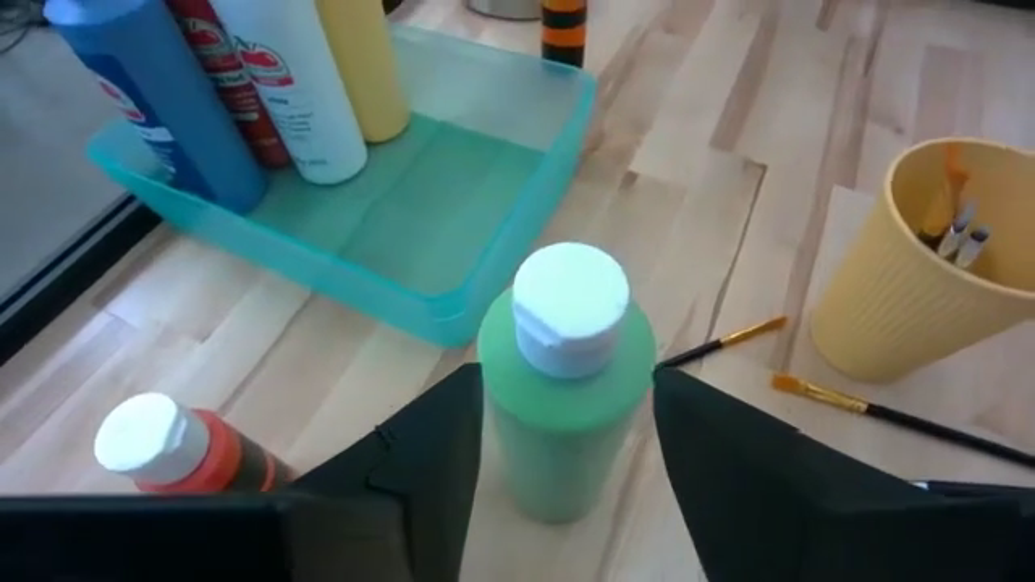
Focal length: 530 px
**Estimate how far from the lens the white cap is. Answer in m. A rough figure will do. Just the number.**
0.12

